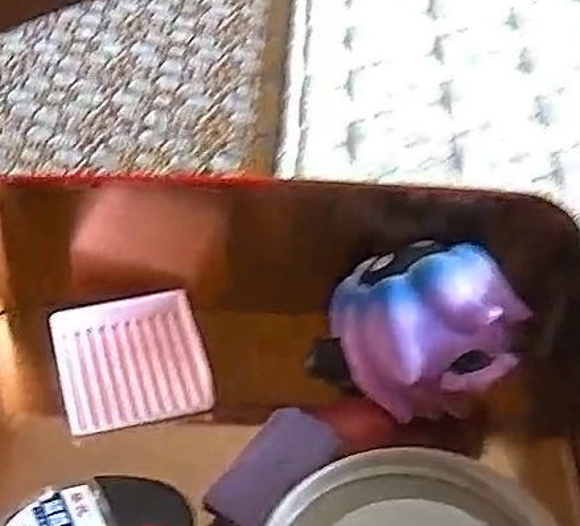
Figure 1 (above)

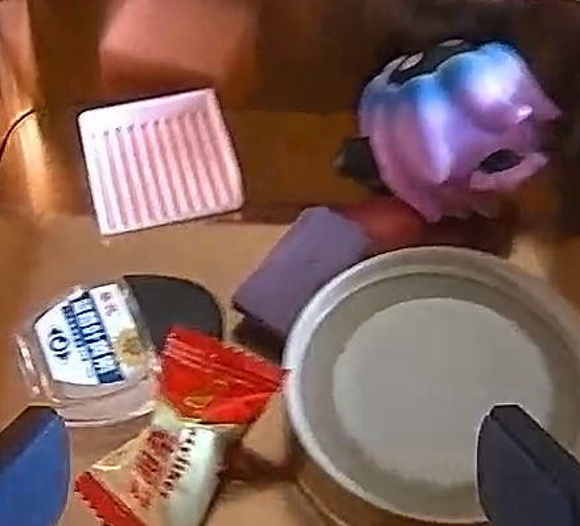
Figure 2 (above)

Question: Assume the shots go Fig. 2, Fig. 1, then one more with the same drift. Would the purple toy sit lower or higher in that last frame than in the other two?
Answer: lower

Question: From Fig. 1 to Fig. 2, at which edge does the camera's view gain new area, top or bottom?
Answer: bottom

